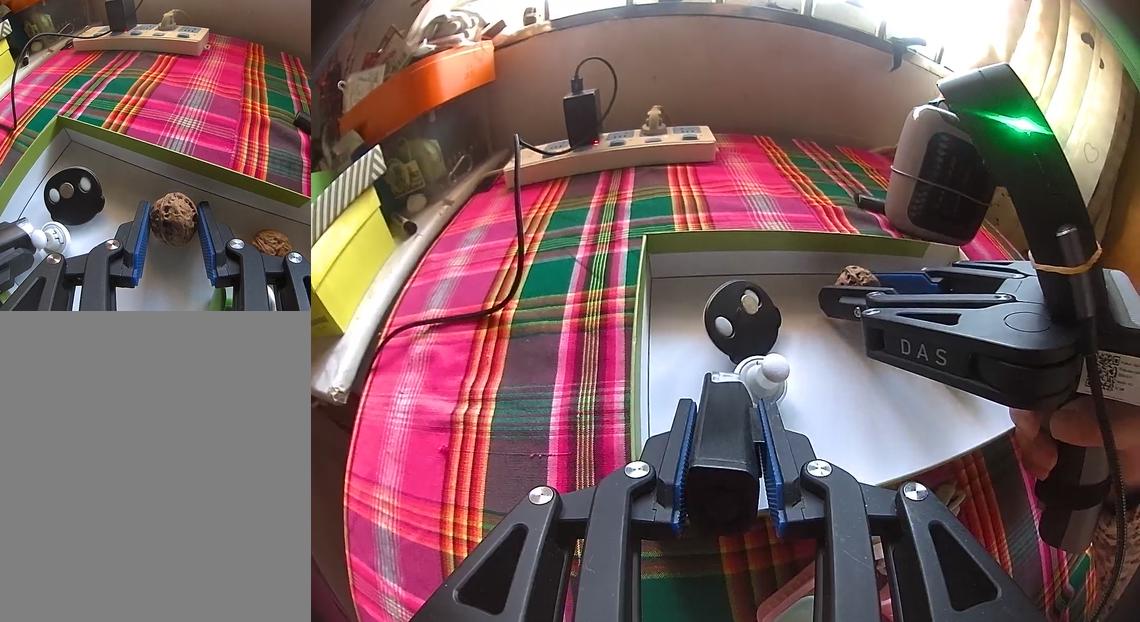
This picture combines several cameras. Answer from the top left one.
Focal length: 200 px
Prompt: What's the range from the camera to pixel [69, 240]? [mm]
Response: 117

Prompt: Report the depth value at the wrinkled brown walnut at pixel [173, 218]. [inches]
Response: 4.0

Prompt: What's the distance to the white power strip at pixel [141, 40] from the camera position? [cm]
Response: 27.2

